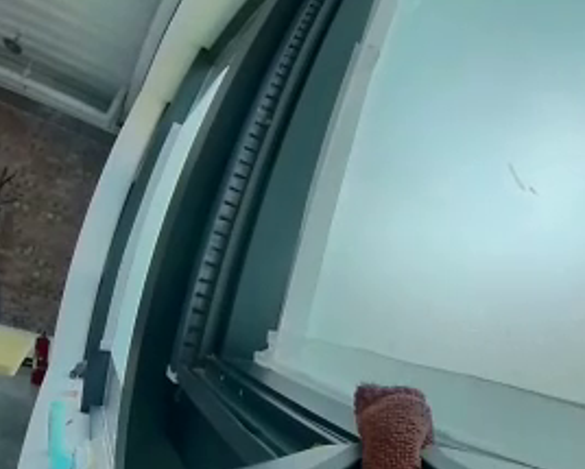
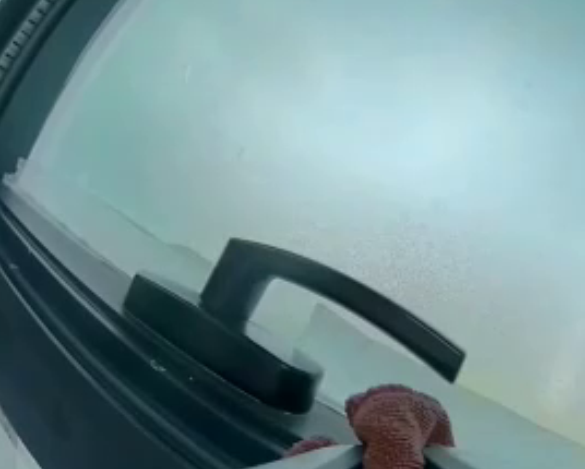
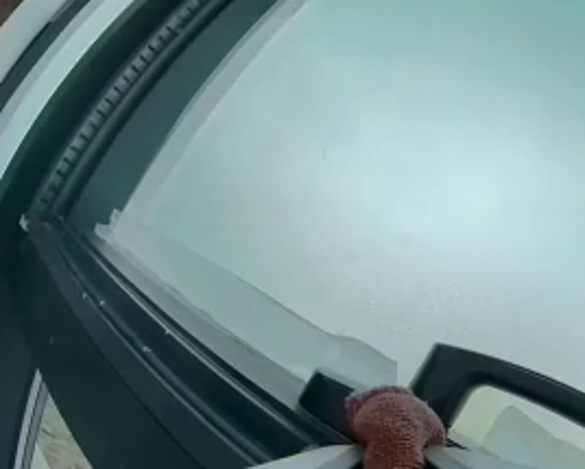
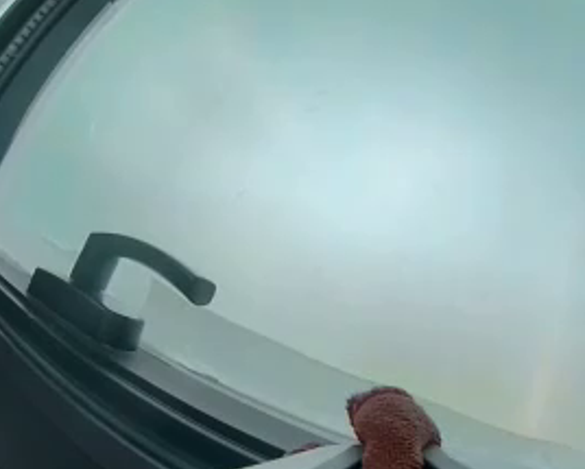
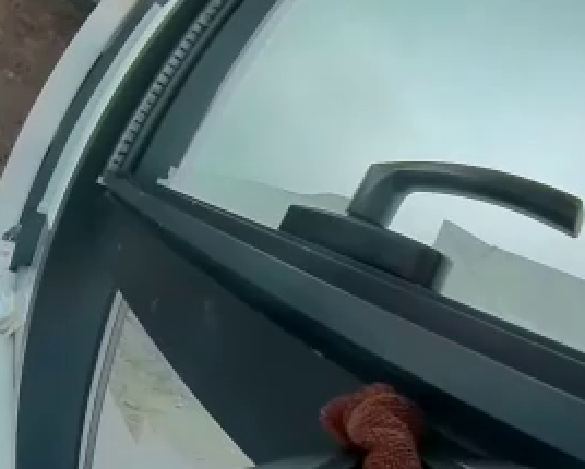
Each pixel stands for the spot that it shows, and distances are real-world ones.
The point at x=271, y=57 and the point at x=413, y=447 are 48 cm apart.
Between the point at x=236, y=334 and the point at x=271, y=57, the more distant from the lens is the point at x=271, y=57.
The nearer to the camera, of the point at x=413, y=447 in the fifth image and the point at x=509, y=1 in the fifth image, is the point at x=413, y=447 in the fifth image.
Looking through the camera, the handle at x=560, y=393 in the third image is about 9 cm away.
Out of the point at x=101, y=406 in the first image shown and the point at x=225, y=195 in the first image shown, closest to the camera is the point at x=225, y=195 in the first image shown.
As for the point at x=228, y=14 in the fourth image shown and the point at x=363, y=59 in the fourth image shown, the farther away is the point at x=228, y=14 in the fourth image shown.
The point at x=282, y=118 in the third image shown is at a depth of 32 cm.
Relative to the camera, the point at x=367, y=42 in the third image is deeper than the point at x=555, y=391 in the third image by 22 cm.
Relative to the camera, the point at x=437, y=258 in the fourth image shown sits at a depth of 18 cm.
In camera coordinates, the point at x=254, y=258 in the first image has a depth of 32 cm.
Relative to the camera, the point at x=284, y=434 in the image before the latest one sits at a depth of 15 cm.
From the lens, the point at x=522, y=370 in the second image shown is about 13 cm away.
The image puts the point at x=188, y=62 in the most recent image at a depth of 48 cm.
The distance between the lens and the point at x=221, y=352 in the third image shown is 19 cm.
